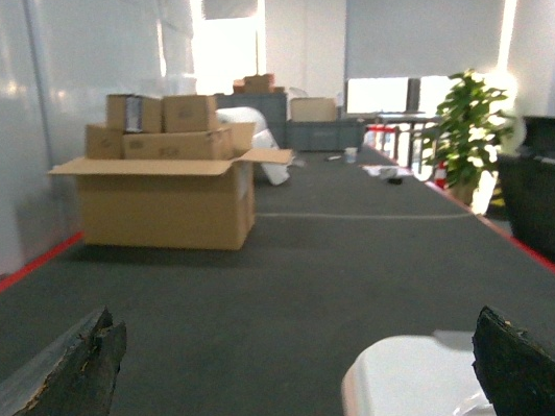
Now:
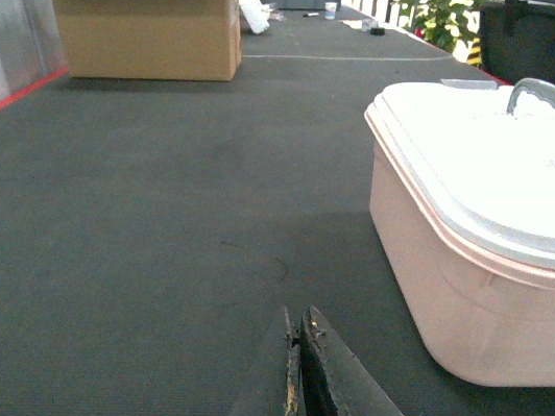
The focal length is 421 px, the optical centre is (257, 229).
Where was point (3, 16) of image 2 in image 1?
[28, 195]
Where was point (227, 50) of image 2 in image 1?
[236, 222]
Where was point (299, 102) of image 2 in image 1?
[305, 282]
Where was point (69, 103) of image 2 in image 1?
[73, 281]
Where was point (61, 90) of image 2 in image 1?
[71, 262]
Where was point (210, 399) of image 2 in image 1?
out of view
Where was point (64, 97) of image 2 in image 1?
[70, 272]
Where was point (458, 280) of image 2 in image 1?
out of view
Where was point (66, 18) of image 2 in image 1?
[84, 195]
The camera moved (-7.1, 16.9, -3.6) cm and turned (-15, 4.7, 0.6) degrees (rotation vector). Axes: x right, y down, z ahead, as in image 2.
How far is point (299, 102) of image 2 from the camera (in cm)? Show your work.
In image 1: (305, 282)
Lens distortion: small
With the camera's turn undone = (305, 282) rotated by (15, -4.7, -0.6) degrees = (270, 171)
Shift in y = 171 - 102 = 69 px
Pixels from centre = 171 - 229 = -58 px
Depth = (focal length · move down - pixels from centre · move ahead) / shift = (421 · 16.9 - (-58) · (-3.6)) / 69 = (7114.9 - 208.8) / 69 = 6906.1 / 69 = 100.1 cm
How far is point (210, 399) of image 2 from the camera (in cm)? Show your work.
In image 1: out of view, so can't triangulate
Estimated depth ≈ 33.1 cm
